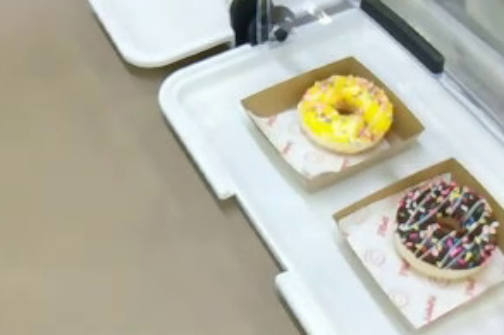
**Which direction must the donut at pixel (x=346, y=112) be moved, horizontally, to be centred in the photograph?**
Left.

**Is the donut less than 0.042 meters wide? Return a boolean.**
False

